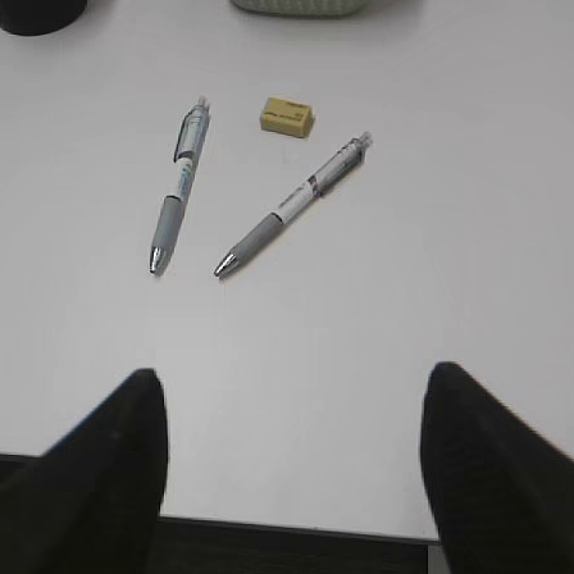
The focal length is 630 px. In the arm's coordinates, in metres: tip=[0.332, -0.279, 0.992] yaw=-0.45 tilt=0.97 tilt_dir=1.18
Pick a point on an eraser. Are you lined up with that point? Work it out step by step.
Eraser: pixel (290, 118)
Going straight down, the gripper lands at: (327, 561)
Gap right in the picture ≈ -0.013 m
Gap up in the picture ≈ 0.279 m
Picture right, in the arm's axes = (cos(yaw), sin(yaw)) = (cos(-0.45), sin(-0.45)) = (0.900, -0.435)
Picture up, in the arm's axes = (-sin(yaw), cos(yaw)) = (0.435, 0.900)
Move = gap right × picture right + gap up × picture up = -0.013 × (0.900, -0.435) + 0.279 × (0.435, 0.900) = (0.110, 0.257) m
New position = tip + move = (0.332, -0.279) + (0.110, 0.257) = (0.442, -0.022) m
Distance to move = √(0.110² + 0.257²) = 0.280 m
Lined up (within 0.02 m)? 0.280 ≥ 0.02, so no
